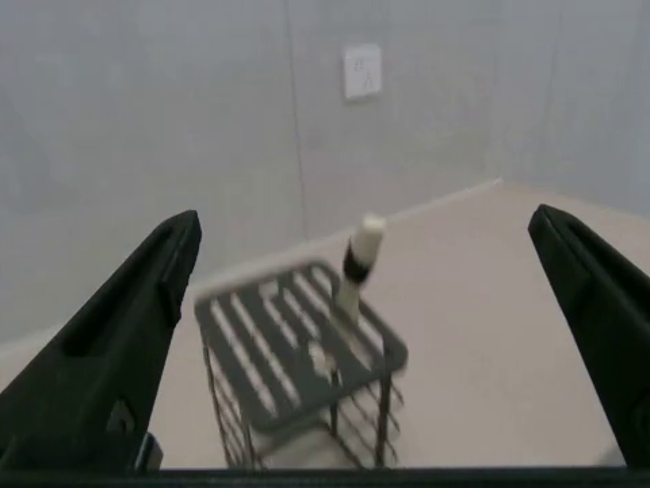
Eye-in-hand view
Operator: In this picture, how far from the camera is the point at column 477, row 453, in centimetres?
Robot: Approximately 39.1 centimetres.
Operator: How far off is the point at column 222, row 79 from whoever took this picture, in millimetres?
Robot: Somewhere near 640 millimetres.
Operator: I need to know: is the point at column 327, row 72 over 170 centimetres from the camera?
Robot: nope
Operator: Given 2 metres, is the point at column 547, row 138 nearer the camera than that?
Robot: yep
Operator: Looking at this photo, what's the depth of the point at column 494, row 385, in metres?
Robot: 0.467 metres, roughly.
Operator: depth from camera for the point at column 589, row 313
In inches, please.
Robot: Approximately 3.8 inches.
